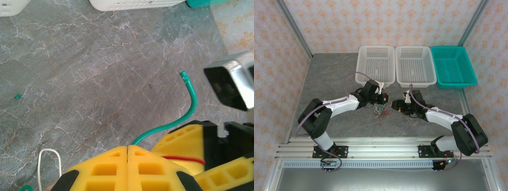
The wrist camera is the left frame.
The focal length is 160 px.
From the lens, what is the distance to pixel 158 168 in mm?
70

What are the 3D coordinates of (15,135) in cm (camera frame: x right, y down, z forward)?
(-9.9, 3.5, 14.0)

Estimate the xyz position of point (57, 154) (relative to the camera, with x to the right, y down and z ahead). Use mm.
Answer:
(-68, 59, 156)

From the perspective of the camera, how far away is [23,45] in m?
0.157

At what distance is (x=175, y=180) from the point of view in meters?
0.057

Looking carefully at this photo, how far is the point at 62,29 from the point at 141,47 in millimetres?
123

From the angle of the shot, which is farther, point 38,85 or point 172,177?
point 38,85

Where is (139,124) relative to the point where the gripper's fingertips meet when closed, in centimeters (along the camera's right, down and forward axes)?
(1.9, 0.5, 12.9)

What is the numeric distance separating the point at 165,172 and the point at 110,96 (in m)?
0.148

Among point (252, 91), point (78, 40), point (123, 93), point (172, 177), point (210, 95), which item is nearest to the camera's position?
point (172, 177)

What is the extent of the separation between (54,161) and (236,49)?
0.612m

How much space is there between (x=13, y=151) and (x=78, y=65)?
0.109m

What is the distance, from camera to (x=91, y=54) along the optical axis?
199 millimetres

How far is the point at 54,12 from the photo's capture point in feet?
0.593

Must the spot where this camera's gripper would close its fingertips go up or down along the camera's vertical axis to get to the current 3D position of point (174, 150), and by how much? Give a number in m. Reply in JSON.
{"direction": "down", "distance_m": 0.022}

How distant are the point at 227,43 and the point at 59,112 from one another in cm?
58.7

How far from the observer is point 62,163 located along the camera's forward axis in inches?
6.18

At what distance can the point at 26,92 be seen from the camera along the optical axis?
15.1cm

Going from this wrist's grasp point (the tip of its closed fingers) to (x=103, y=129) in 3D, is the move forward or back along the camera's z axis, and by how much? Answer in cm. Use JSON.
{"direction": "forward", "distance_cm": 9.6}

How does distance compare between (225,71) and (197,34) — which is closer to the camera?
(225,71)

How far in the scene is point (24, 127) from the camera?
0.475 feet

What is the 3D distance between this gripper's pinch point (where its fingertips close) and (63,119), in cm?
9.9

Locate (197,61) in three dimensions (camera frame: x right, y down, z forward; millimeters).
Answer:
(164, -78, 349)

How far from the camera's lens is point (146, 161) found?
0.072 meters

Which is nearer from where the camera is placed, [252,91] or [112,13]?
[252,91]

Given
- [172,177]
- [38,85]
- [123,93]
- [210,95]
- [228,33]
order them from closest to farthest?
[172,177] < [38,85] < [123,93] < [210,95] < [228,33]

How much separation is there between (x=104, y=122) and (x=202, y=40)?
0.332m
